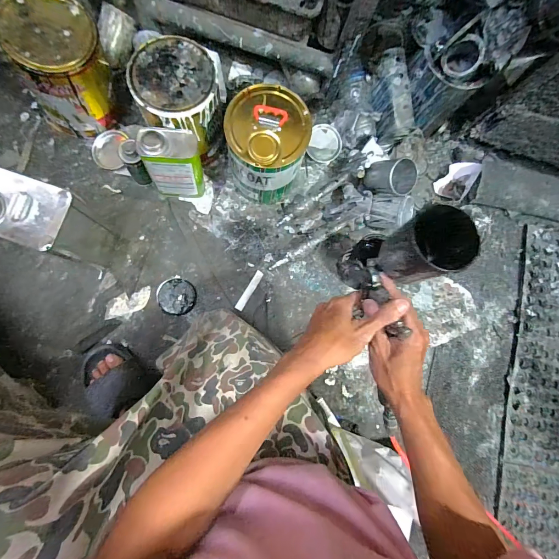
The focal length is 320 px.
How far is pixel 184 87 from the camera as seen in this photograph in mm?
592

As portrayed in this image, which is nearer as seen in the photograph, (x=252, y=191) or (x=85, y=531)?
(x=85, y=531)

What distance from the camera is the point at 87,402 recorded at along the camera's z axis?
641 mm

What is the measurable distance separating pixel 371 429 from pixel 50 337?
0.746m

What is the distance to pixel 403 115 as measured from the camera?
2.465 ft

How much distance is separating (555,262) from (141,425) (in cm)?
106.4

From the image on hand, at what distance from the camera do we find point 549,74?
2.115 feet

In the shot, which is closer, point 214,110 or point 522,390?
point 214,110

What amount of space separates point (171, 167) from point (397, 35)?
579mm

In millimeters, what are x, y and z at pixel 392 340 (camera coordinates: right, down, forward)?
(145, 78, 418)

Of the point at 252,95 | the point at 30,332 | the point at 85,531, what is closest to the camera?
the point at 85,531

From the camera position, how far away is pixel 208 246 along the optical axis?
75.2 centimetres

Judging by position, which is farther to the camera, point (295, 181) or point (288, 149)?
point (295, 181)

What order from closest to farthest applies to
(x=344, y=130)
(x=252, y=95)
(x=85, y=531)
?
(x=85, y=531) < (x=252, y=95) < (x=344, y=130)

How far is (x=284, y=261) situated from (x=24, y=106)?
709mm

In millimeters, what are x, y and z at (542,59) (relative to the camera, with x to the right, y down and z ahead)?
(499, -419, 625)

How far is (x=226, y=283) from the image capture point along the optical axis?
2.470ft

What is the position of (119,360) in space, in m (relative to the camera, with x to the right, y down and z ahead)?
(-0.333, 0.168, 0.660)

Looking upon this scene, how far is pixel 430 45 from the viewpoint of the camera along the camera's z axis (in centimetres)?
67.8

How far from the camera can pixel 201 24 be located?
2.276 feet

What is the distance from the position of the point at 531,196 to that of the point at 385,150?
0.404 meters

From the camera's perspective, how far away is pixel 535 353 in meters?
0.834

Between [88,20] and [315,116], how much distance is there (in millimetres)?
521
